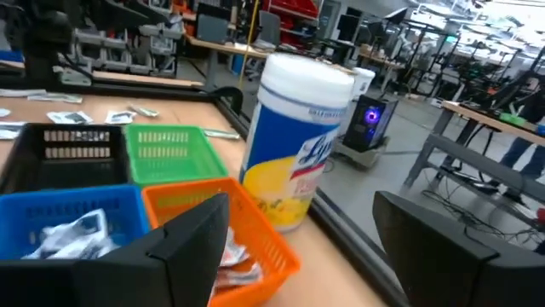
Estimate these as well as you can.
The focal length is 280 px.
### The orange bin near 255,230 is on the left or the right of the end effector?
Left

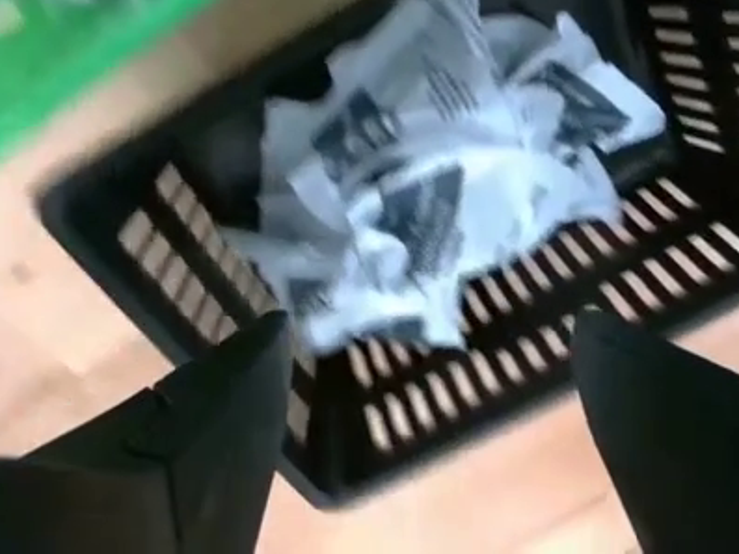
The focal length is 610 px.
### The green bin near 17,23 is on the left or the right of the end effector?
Left

